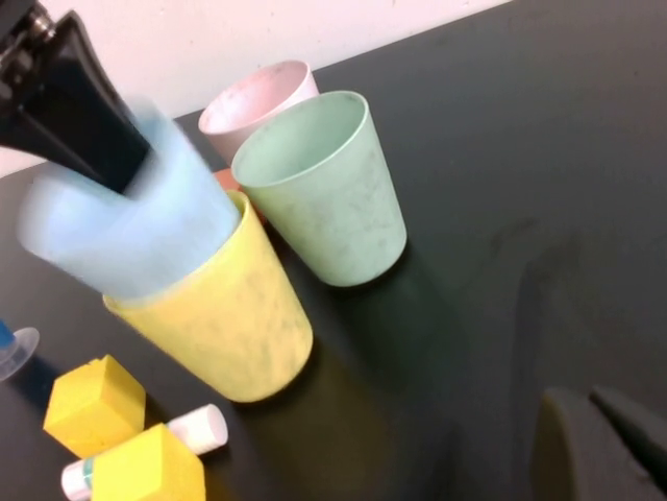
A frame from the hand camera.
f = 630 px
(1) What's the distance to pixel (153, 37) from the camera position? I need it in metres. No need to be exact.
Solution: 0.64 metres.
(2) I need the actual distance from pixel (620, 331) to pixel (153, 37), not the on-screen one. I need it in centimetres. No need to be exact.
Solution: 54 centimetres.
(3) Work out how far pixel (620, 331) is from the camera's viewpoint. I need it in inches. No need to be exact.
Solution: 10 inches.
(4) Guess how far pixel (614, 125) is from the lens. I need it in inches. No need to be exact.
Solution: 14 inches.
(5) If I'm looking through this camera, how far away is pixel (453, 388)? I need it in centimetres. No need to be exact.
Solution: 28 centimetres.
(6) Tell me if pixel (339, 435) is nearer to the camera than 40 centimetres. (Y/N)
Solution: Y.
